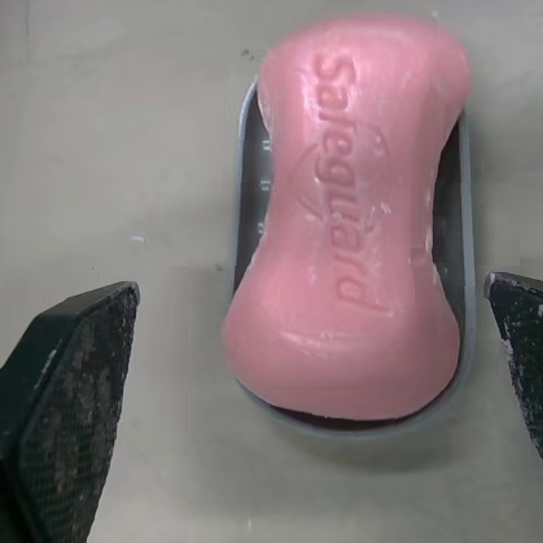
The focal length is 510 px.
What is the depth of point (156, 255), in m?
0.13
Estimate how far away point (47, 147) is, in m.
0.15
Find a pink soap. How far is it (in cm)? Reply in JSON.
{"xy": [355, 265], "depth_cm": 9.2}
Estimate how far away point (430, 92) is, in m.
0.10
